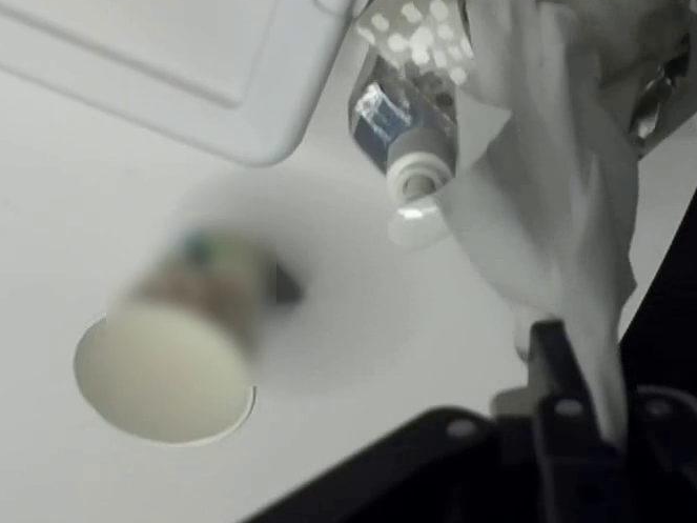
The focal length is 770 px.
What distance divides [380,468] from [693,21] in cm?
22.1

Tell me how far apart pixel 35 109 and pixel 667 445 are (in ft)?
1.25

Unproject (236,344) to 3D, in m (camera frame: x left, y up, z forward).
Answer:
(0.054, -0.040, 0.379)

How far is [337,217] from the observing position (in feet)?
1.40

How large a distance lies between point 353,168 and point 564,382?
28.5 centimetres

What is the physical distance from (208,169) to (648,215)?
0.24 m

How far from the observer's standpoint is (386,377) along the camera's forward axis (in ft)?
1.58

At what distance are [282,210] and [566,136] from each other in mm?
293

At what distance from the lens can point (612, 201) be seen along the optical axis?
0.492 ft

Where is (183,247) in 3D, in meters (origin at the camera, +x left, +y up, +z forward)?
(0.091, 0.007, 0.443)

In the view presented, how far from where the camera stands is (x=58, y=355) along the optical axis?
0.51 meters

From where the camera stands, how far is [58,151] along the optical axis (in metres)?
0.43

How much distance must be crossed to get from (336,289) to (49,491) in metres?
0.28

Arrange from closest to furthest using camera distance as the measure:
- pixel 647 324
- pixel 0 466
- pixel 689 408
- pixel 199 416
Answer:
pixel 689 408 → pixel 199 416 → pixel 0 466 → pixel 647 324

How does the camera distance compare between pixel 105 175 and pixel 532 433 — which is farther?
pixel 105 175

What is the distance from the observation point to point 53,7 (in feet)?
0.97

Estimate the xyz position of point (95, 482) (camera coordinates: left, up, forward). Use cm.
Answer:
(17.9, -15.8, 56.6)

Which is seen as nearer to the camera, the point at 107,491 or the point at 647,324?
the point at 107,491

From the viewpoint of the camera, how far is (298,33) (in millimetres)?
285

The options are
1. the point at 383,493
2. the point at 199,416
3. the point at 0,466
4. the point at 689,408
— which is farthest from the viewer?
the point at 0,466

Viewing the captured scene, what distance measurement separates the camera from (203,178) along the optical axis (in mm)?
424

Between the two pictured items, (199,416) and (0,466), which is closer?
(199,416)

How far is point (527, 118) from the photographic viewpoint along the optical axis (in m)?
0.15
